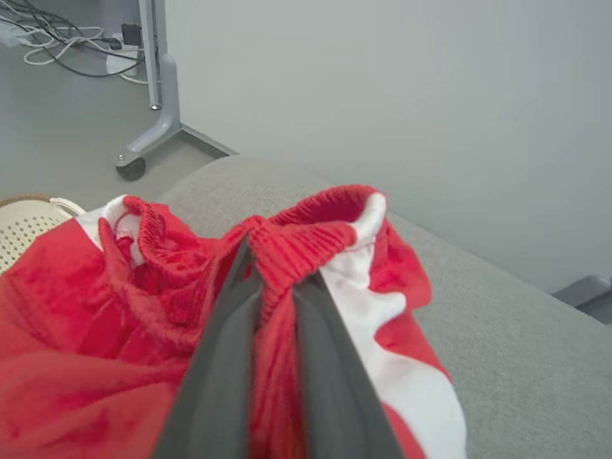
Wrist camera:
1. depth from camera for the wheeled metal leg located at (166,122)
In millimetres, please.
Its depth is about 774 millimetres.
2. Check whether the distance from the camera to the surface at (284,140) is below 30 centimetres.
no
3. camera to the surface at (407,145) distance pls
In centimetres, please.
56.2 centimetres.
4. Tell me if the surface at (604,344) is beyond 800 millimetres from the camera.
no
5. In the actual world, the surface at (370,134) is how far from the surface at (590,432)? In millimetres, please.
Around 481 millimetres.
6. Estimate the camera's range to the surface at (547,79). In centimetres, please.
Estimated at 41.8 centimetres.
